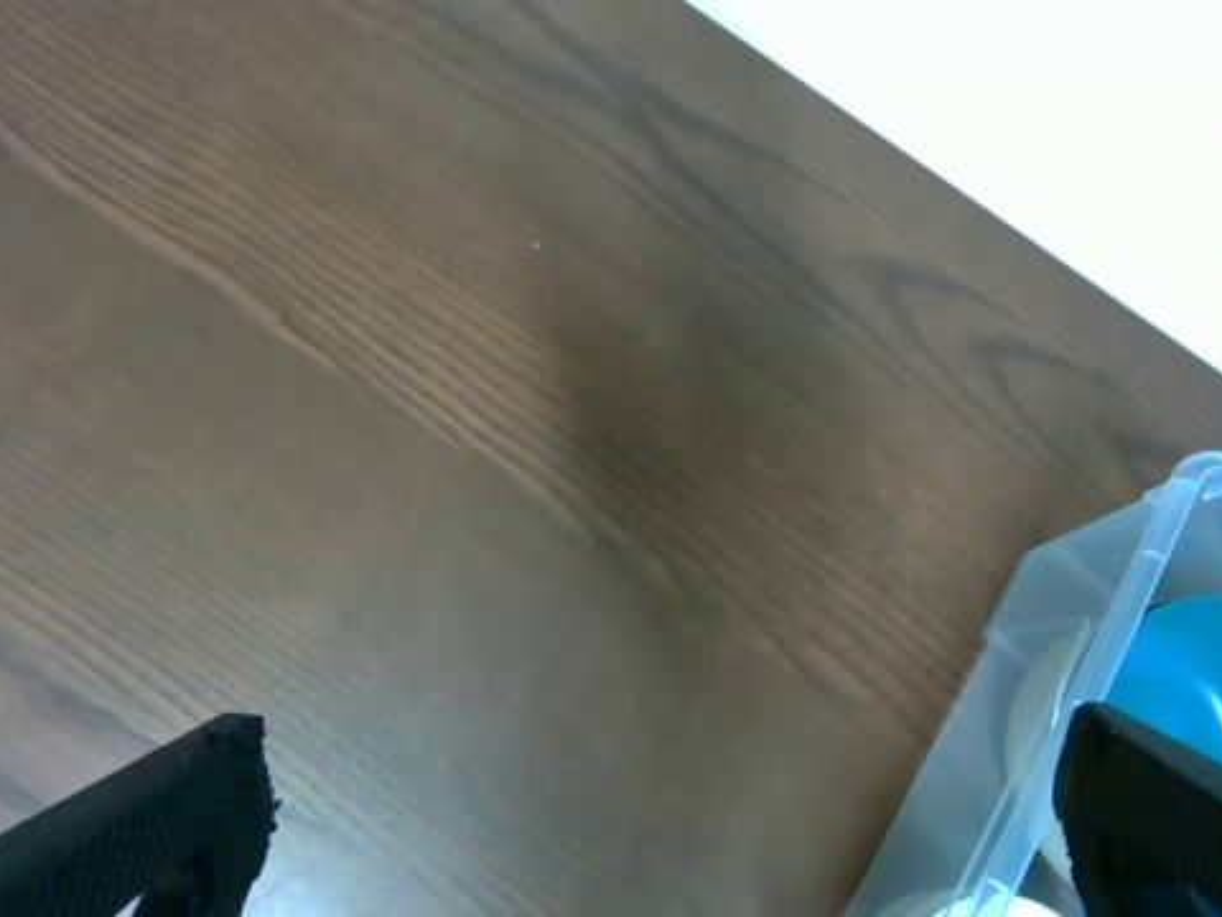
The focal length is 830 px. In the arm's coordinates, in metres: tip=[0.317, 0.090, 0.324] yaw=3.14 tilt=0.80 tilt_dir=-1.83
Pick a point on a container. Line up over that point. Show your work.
Container: at (1215, 536)
Where the gripper would land: (471, 729)
Offset right in the image ≈ 0.349 m
Offset up in the image ≈ 0.092 m
Image right, in the arm's axes = (cos(yaw), sin(yaw)) = (cos(3.14), sin(3.14)) = (-1.000, 0.002)
Image up, in the arm's axes = (-sin(yaw), cos(yaw)) = (-0.002, -1.000)
Move = offset right * image right + offset up * image up = 0.349 * (-1.000, 0.002) + 0.092 * (-0.002, -1.000) = (-0.349, -0.091) m
New position = tip + move = (0.317, 0.090) + (-0.349, -0.091) = (-0.032, -0.001) m
Length of the move = sqrt((-0.349)^2 + (-0.091)^2) = 0.361 m
Lined up to begin with (within 0.02 m)? 0.361 >= 0.02, so no
